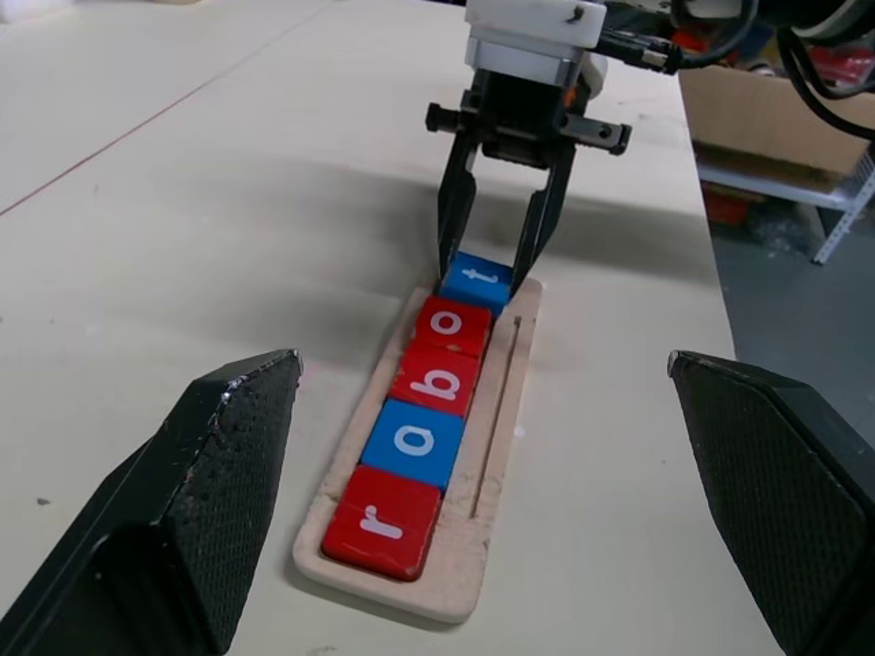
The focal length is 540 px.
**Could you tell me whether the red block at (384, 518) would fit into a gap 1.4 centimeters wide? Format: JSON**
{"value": false}

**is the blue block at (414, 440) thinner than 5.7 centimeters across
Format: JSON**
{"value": true}

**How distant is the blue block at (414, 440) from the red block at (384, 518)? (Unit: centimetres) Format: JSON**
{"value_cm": 3.3}

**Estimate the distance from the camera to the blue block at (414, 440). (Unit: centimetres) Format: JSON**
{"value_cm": 20.8}

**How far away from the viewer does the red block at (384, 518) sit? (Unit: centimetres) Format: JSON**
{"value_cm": 18.5}

